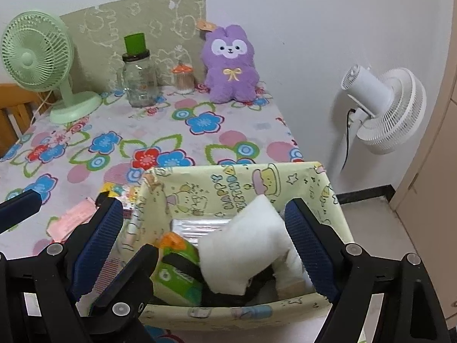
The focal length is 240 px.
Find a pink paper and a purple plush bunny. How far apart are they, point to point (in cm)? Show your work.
Pink paper: at (72, 220), depth ≈ 29.6 cm
Purple plush bunny: at (232, 64), depth ≈ 55.0 cm
Gap in the image plane ≈ 40.3 cm
Depth gap = 55.0 - 29.6 = 25.4 cm
Straight-line distance = sqrt(gap in the image plane^2 + depth gap^2) = sqrt(40.3^2 + 25.4^2) = 47.6 cm
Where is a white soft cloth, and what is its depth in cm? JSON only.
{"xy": [247, 247], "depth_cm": 19.0}
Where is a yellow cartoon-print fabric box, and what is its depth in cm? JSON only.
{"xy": [282, 178], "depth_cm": 24.6}
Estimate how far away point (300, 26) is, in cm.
60.2
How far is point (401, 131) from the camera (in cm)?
45.5
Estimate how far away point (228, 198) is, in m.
0.261
